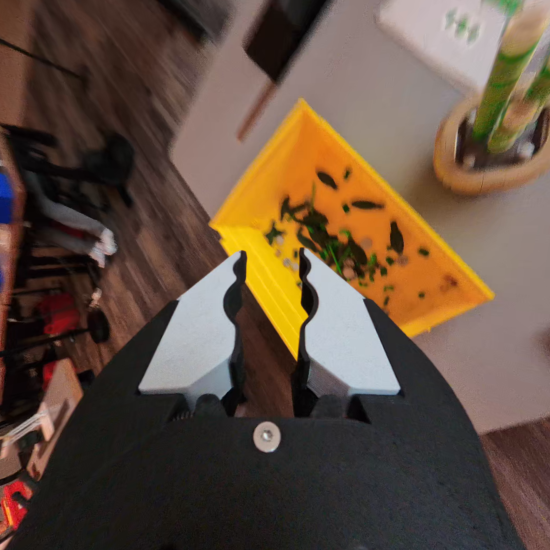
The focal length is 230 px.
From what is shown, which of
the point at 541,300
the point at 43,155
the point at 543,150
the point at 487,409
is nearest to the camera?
the point at 543,150

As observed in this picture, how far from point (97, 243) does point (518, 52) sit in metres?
2.847

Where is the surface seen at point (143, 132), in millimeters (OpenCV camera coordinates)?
(-1022, -1101, 1812)

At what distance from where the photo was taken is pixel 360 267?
1.152ft

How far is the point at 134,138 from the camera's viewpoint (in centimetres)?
188.6

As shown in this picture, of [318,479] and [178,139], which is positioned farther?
[178,139]

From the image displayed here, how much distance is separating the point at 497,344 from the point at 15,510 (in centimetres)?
381.3

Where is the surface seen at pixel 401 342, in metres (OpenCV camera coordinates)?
(0.041, 0.022, 0.076)

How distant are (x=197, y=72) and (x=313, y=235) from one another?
1.673 m

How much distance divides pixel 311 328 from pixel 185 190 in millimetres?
1765

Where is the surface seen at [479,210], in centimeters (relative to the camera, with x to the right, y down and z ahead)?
(23.7, -7.5, 27.4)

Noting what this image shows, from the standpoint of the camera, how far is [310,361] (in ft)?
0.231

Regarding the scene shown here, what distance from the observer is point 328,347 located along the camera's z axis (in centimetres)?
7.4

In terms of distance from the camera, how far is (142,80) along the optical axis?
1746 millimetres

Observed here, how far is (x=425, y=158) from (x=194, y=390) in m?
0.361

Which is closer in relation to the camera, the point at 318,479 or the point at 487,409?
the point at 318,479

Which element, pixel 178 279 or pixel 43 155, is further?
pixel 43 155

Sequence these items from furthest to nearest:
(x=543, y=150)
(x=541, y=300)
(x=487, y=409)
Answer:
(x=487, y=409) → (x=541, y=300) → (x=543, y=150)

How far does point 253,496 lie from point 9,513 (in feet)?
12.882

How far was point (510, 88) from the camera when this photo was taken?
152 mm

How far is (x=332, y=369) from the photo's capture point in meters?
0.068

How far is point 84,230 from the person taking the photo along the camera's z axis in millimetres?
2242

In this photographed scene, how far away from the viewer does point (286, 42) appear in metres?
0.371
